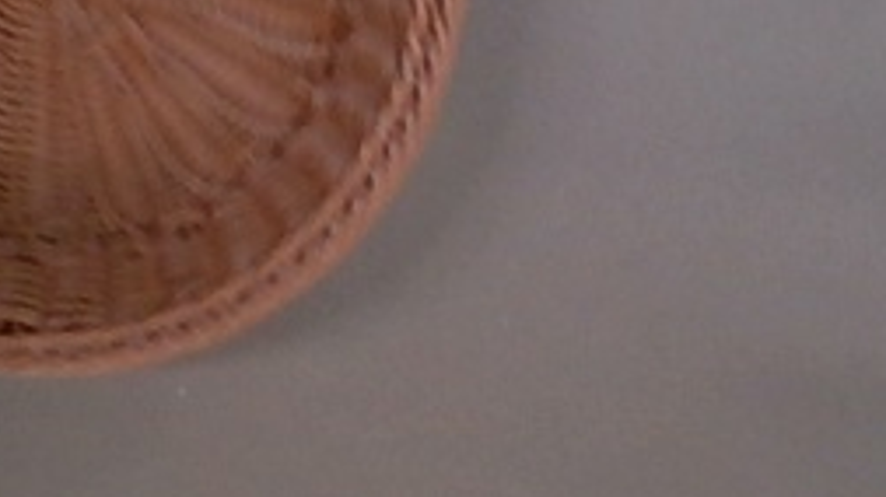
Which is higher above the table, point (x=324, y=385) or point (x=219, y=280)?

point (x=219, y=280)

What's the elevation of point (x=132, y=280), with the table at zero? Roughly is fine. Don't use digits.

thirty-two millimetres

